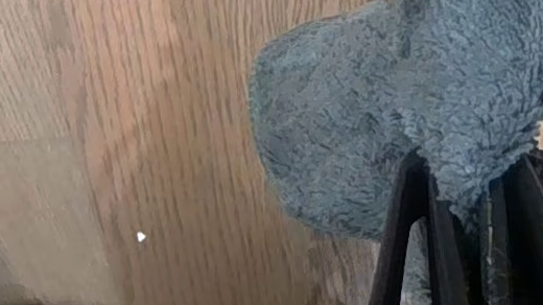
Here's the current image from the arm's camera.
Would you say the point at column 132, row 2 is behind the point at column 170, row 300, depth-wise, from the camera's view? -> No.
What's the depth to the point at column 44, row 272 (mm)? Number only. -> 564
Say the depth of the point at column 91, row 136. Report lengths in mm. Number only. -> 513
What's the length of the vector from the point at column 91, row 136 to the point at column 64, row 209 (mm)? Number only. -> 66
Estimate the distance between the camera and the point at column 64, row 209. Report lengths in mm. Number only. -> 539
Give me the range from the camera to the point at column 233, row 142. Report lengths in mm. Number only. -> 494
